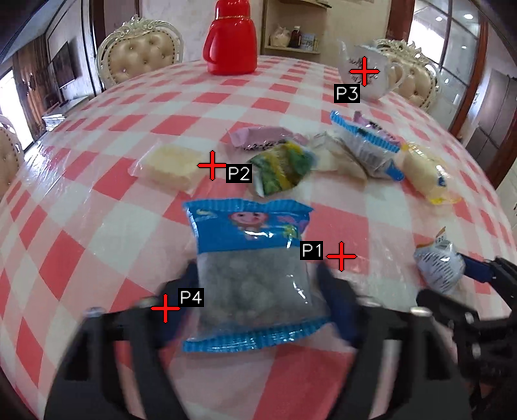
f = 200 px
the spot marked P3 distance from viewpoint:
325 millimetres
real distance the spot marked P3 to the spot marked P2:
428 millimetres
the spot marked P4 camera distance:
71 millimetres
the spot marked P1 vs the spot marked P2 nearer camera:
the spot marked P1
